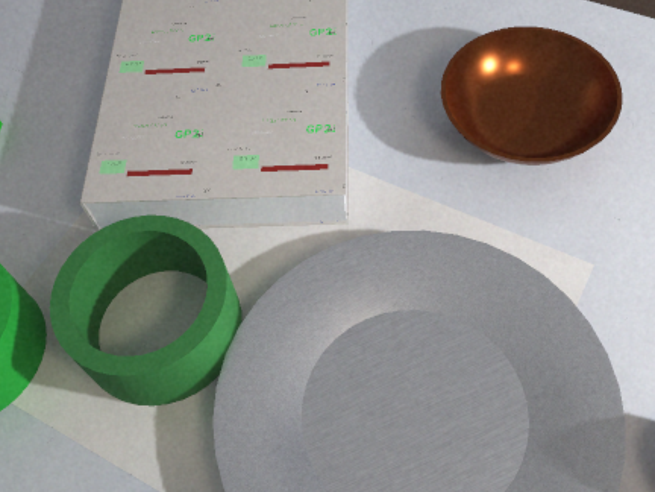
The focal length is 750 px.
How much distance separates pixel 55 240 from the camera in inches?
19.17

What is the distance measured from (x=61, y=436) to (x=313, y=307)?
0.519 feet

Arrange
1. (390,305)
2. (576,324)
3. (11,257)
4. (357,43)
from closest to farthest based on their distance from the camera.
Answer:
(576,324) < (390,305) < (11,257) < (357,43)

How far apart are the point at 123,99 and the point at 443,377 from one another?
0.899 feet

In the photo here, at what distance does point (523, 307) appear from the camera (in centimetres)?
42.5

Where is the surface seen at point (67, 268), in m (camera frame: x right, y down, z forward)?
(-0.145, 0.012, 0.419)

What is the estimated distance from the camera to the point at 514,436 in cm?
39.7

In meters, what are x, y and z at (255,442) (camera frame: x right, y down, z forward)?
(-0.038, 0.104, 0.397)

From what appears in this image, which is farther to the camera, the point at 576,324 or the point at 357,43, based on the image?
the point at 357,43

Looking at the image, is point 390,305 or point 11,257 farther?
point 11,257

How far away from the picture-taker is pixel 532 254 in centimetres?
45.6

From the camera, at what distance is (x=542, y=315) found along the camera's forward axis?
420mm

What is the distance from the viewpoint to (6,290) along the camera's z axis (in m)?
0.415

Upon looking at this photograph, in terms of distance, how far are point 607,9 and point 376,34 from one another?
169mm

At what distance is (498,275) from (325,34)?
20.6 centimetres

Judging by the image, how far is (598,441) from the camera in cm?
38.2

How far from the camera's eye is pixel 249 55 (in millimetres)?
510
